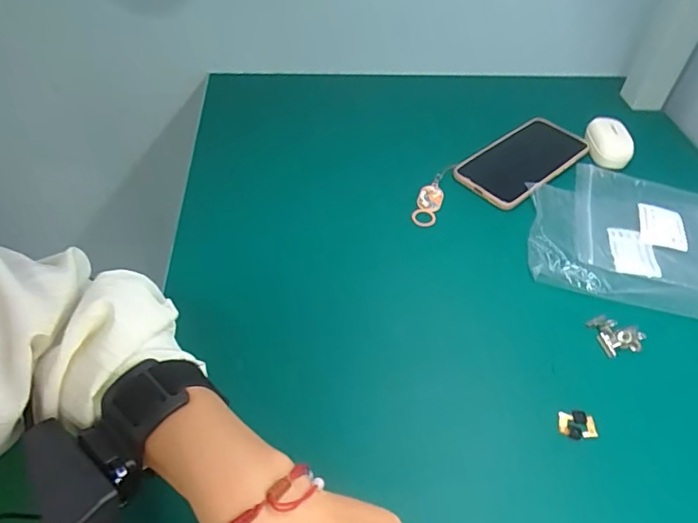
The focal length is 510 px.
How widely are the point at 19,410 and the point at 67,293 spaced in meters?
0.07

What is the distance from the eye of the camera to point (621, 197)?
0.54 m

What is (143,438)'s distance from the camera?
0.25 meters

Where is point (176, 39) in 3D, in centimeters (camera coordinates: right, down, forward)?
(-10.9, -14.1, 32.4)

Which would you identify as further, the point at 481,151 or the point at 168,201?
the point at 168,201

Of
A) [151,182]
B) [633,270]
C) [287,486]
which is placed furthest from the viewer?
[151,182]

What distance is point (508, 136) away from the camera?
592 millimetres

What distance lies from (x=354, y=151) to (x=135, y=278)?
32.5 centimetres

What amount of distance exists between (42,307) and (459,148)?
0.43 metres

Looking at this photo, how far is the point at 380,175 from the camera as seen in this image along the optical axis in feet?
1.86

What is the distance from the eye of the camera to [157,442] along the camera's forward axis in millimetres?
251

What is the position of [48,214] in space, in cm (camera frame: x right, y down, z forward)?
(-41.7, -6.6, 70.9)

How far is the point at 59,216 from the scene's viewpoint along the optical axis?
2.329ft

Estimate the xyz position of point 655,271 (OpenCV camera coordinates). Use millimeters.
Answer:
(290, 9, 483)

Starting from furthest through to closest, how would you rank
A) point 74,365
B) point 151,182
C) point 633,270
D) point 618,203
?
point 151,182
point 618,203
point 633,270
point 74,365

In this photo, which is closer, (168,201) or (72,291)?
(72,291)

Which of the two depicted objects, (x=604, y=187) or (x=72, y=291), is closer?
(x=72, y=291)

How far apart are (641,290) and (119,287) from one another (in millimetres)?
428

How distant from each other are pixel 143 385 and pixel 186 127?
1.069 ft

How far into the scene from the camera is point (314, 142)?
0.57m

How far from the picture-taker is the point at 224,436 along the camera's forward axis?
254 millimetres

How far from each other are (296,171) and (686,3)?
499 mm

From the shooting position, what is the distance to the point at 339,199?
1.969ft
